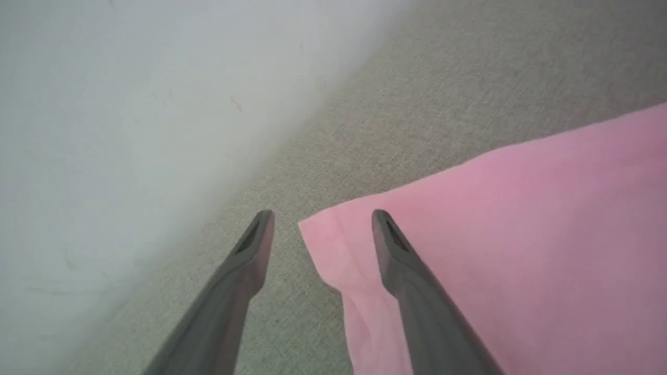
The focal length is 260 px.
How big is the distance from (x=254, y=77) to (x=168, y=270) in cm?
20.0

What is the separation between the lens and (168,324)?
0.571 ft

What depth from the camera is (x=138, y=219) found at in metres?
0.27

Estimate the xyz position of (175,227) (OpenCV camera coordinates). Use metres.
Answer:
(-0.187, 0.057, 0.301)

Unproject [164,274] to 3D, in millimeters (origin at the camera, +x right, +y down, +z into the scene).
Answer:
(-137, 77, 205)

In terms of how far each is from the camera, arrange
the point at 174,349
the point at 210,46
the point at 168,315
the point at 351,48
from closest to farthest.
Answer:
the point at 174,349, the point at 168,315, the point at 210,46, the point at 351,48

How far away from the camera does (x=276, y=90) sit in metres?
0.29

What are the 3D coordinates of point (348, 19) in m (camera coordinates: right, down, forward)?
(0.020, -0.195, 0.306)

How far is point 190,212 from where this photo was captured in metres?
0.30

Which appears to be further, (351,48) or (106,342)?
(351,48)

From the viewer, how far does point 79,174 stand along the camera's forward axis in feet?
0.69

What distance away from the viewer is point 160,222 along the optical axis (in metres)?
0.28

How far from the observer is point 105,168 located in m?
0.22

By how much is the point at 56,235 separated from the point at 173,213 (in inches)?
3.94

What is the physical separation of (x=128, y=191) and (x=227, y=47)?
0.17m

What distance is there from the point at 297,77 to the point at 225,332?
0.29 metres

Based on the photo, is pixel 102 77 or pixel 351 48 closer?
pixel 102 77

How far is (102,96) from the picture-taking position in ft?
0.64

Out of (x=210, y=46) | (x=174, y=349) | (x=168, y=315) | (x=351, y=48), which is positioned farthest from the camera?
(x=351, y=48)

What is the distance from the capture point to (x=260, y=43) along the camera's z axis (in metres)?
0.26

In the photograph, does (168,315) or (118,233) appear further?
(118,233)

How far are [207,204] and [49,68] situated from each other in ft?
0.62

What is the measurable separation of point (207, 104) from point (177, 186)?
9.5cm
